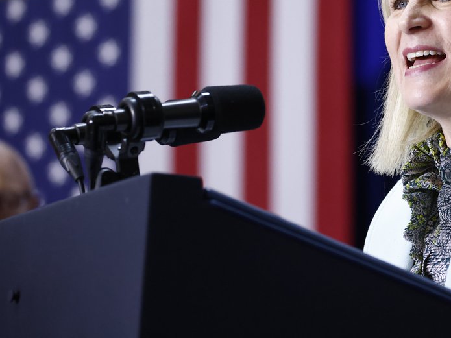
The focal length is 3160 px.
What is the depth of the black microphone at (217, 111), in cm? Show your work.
Edge pixels: (155, 140), (265, 111)
True size parallel to the image plane: about 10.5 cm
Apparent size = sqrt((265 - 155)^2 + (140 - 111)^2) = 114 px
Depth = focal length * true size / apparent size = 3160 * 10.5 / 114 = 291.1 cm
